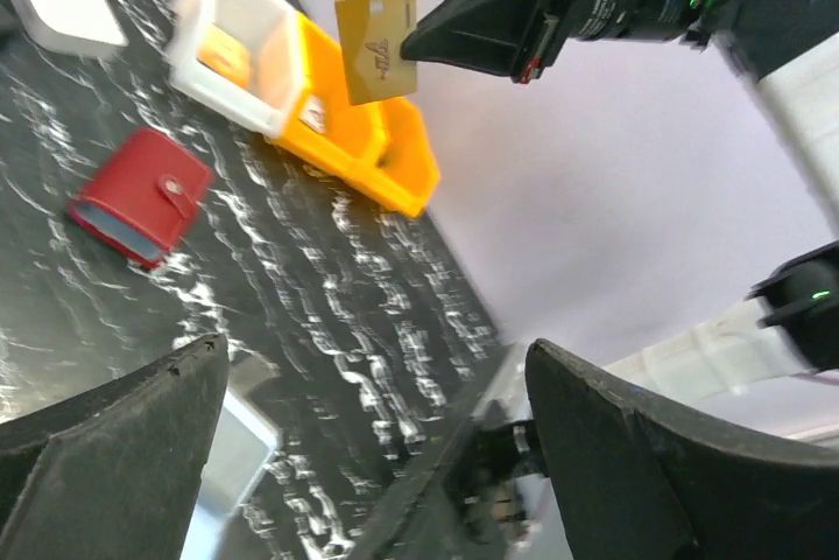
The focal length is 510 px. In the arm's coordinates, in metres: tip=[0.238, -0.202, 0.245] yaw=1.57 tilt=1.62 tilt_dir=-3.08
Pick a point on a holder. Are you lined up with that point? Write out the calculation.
Holder: pixel (235, 449)
Going straight down, the gripper lands at: (34, 522)
Error right in the picture: about 0.093 m
Error up in the picture: about 0.067 m
Picture right, in the arm's axes = (cos(yaw), sin(yaw)) = (cos(1.57), sin(1.57)) = (0.001, 1.000)
Picture up, in the arm's axes = (-sin(yaw), cos(yaw)) = (-1.000, 0.001)
Move = error right * picture right + error up * picture up = 0.093 * (0.001, 1.000) + 0.067 * (-1.000, 0.001) = (-0.067, 0.093) m
New position = tip + move = (0.238, -0.202) + (-0.067, 0.093) = (0.171, -0.109) m
Distance to move = sqrt((-0.067)^2 + 0.093^2) = 0.115 m
Lined up (within 0.02 m)? 0.115 >= 0.02, so no
